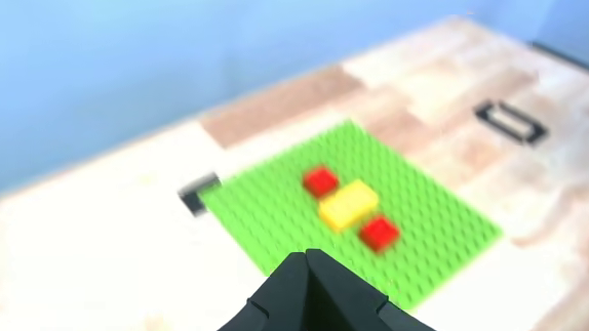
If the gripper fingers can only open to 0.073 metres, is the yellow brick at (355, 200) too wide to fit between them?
no

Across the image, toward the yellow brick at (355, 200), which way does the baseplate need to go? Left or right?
right

